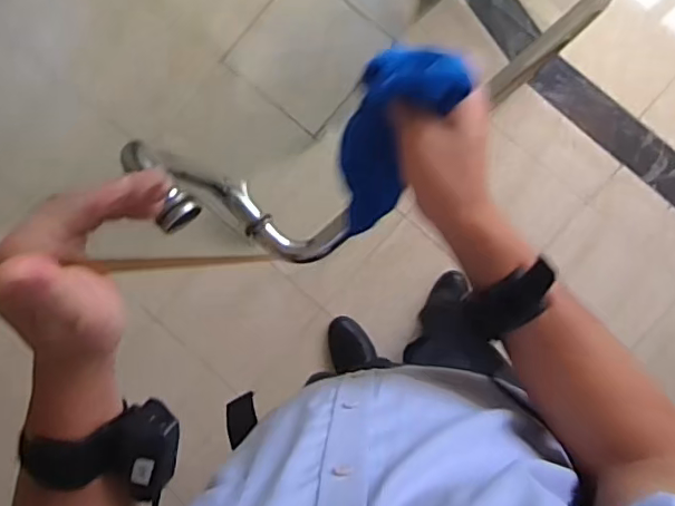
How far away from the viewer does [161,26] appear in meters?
1.513

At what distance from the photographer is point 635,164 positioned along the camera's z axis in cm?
139.1

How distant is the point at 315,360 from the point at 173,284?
1.350 feet

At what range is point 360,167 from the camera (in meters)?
0.495

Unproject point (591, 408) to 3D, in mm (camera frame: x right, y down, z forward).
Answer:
(181, 111, 446)

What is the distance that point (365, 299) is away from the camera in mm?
1484

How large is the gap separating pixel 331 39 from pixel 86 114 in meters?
0.617

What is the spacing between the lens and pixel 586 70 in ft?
4.755

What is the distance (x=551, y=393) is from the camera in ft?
1.535

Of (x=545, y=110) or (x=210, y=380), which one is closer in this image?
(x=545, y=110)

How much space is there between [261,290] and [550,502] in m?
1.228

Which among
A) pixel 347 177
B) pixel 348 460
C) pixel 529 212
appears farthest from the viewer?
pixel 529 212

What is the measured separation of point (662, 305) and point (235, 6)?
4.001ft

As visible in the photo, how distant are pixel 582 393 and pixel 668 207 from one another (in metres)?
1.110

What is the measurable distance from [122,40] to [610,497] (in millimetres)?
1460

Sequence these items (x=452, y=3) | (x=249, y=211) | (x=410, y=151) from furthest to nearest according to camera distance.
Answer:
(x=452, y=3)
(x=249, y=211)
(x=410, y=151)

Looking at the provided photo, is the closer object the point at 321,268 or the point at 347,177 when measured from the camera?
the point at 347,177

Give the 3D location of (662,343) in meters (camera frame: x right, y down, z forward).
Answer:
(0.750, 0.210, 1.445)

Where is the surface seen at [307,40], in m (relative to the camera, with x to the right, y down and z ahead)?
(-0.071, -0.503, 1.478)

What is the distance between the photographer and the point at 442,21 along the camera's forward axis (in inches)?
51.74

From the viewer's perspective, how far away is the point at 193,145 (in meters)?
1.492

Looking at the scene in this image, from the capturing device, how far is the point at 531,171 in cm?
143.1

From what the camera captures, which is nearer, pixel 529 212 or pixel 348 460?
pixel 348 460
